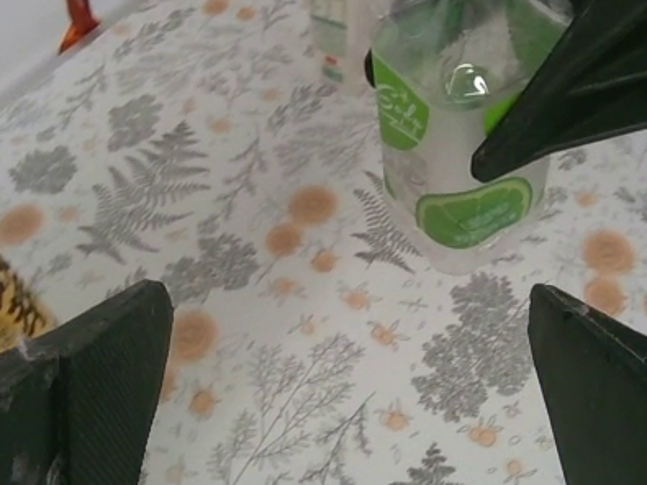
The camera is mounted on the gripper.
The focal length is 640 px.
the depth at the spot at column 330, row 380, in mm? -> Approximately 454 mm.
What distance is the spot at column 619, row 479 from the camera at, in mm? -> Approximately 101 mm.
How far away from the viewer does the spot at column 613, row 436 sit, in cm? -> Approximately 10.3 cm.
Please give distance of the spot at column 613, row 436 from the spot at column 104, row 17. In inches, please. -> Approximately 29.9 in.
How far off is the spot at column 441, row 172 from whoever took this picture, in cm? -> Approximately 22.2 cm.
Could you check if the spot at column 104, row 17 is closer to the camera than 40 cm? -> No.
